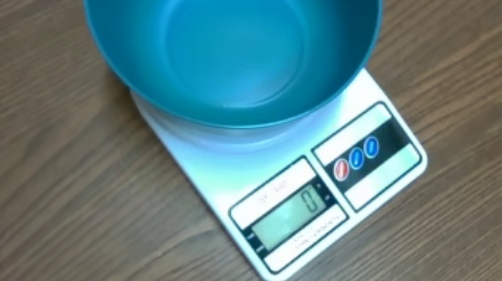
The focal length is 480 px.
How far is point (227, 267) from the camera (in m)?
0.335
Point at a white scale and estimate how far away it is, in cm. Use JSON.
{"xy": [292, 180], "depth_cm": 33.3}
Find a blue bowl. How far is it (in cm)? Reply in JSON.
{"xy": [233, 9], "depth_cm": 32.8}
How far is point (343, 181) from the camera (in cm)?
34.1
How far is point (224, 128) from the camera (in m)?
0.250
